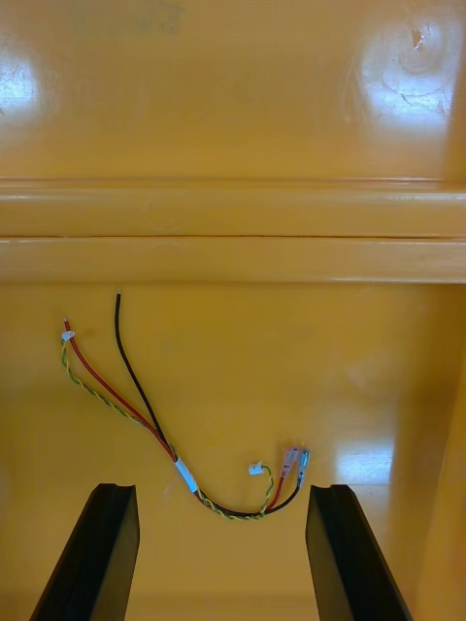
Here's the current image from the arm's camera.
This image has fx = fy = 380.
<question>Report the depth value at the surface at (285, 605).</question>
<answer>It's roughly 259 millimetres from the lens.</answer>
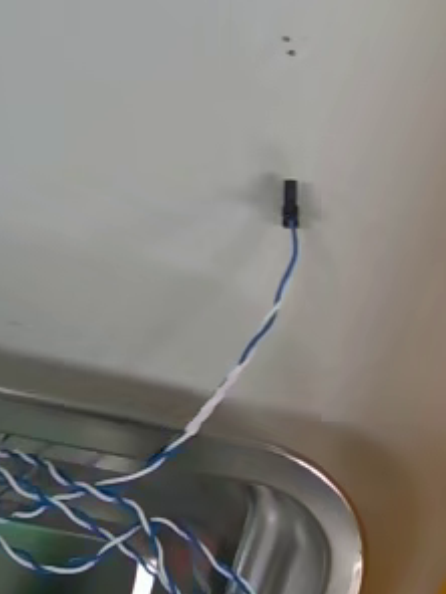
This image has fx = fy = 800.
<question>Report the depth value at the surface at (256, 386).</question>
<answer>It's roughly 223 millimetres from the lens.</answer>
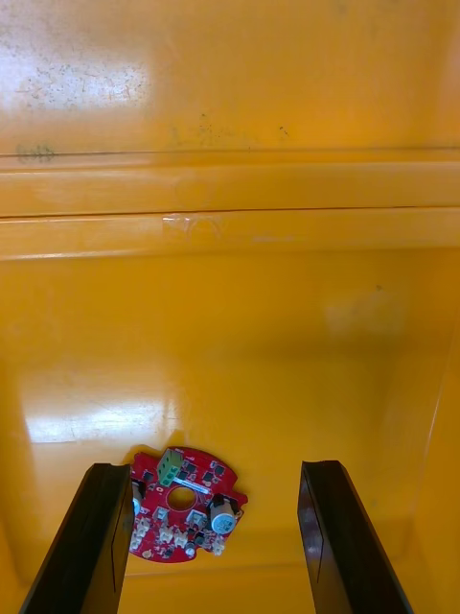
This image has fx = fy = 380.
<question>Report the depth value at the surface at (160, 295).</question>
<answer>It's roughly 208 millimetres from the lens.</answer>
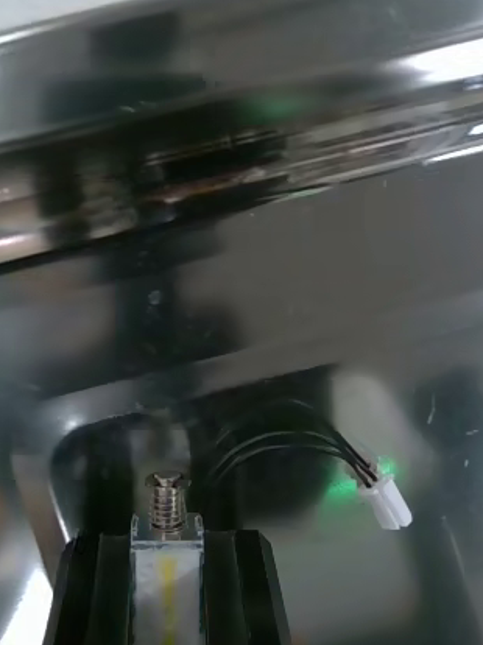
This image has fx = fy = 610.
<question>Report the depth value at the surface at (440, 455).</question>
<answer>It's roughly 119 millimetres from the lens.</answer>
